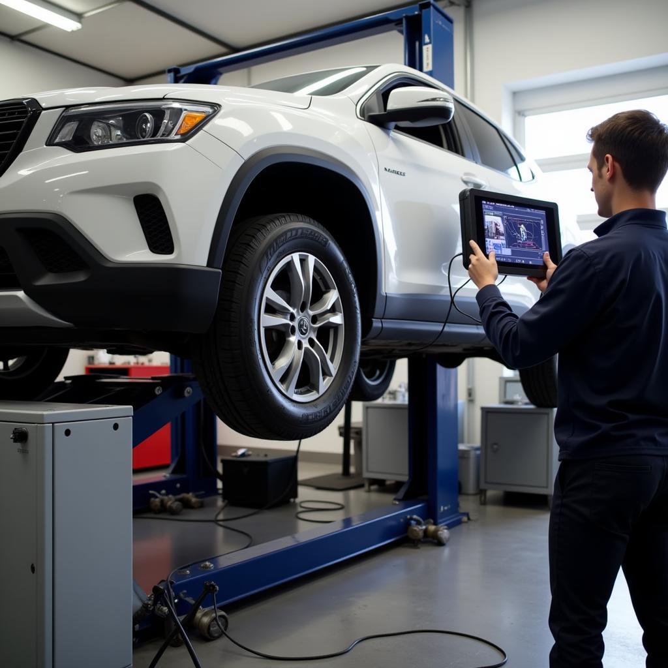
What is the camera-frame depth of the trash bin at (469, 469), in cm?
567.6
